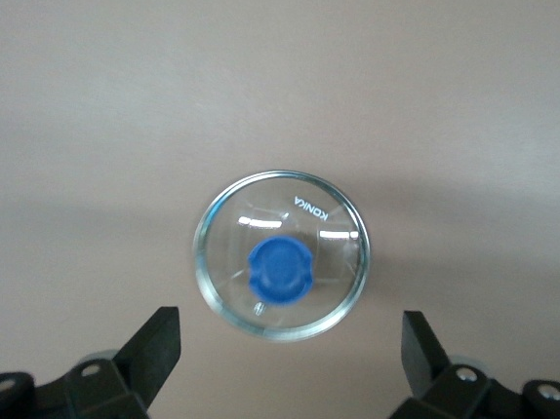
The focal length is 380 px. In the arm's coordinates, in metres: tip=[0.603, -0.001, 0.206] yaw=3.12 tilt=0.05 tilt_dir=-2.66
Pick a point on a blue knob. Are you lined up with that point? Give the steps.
Blue knob: pixel (280, 260)
Going straight down, the gripper lands at: (296, 249)
Error right in the picture ≈ -0.014 m
Error up in the picture ≈ -0.009 m
Picture right, in the arm's axes = (cos(yaw), sin(yaw)) = (cos(3.12), sin(3.12)) = (-1.000, 0.022)
Picture up, in the arm's axes = (-sin(yaw), cos(yaw)) = (-0.022, -1.000)
Move = error right · picture right + error up · picture up = -0.014 · (-1.000, 0.022) + (-0.009) · (-0.022, -1.000) = (0.014, 0.009) m
Target = tip + move = (0.603, -0.001) + (0.014, 0.009) = (0.617, 0.008) m
Distance to move = √(0.014² + 0.009²) = 0.017 m
Lined up (within 0.02 m)? 0.017 < 0.02, so yes
